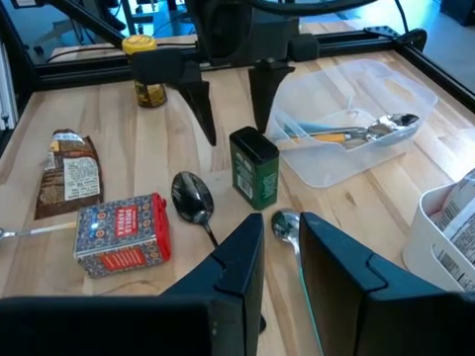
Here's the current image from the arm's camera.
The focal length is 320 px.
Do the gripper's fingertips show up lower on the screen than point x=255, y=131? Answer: yes
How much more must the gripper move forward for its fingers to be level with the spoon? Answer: 34 cm
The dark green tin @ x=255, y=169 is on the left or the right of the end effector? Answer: left
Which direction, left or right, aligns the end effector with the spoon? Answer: right
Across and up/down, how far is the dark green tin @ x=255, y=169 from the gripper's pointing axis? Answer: 1 cm left; 6 cm down
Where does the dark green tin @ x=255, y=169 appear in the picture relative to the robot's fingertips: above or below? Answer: above
